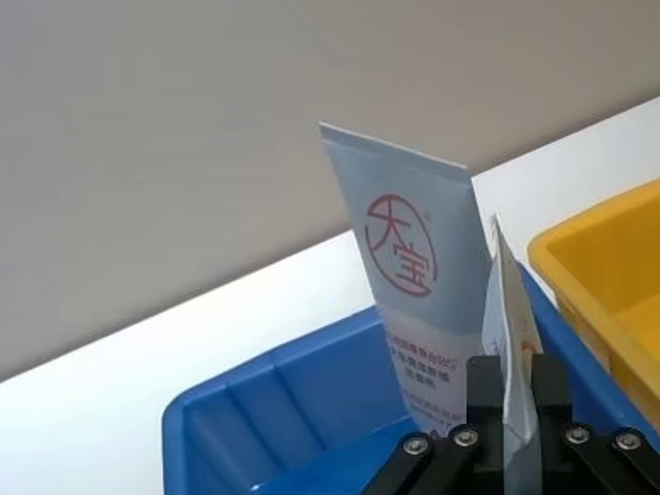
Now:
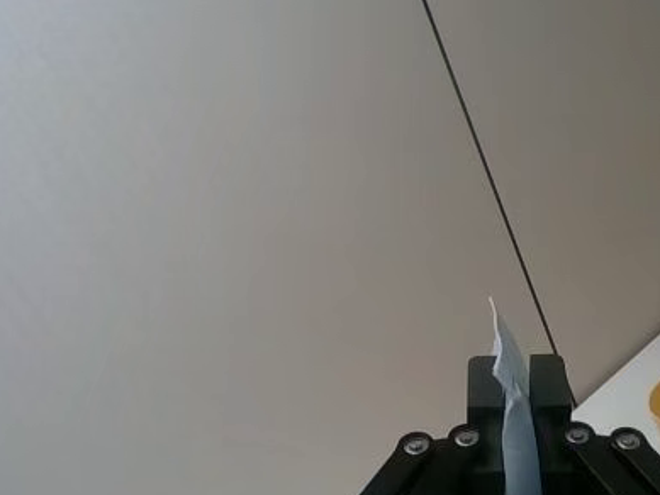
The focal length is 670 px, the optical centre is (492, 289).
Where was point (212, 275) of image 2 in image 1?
out of view
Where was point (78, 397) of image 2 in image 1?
out of view
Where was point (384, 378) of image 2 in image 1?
out of view
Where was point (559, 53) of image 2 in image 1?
out of view
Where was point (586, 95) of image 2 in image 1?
out of view
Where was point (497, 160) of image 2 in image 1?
out of view
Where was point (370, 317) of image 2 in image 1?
out of view
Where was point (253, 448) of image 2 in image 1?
out of view
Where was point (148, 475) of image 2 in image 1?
out of view
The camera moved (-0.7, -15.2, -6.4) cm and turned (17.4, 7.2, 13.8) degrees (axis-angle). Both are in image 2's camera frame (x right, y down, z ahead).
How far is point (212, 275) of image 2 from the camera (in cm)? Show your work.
Match in image 1: out of view, so can't triangulate
Depth by eye ≈ 46.2 cm
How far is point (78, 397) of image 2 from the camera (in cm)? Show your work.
Match in image 1: out of view, so can't triangulate
Depth by eye ≈ 41.9 cm
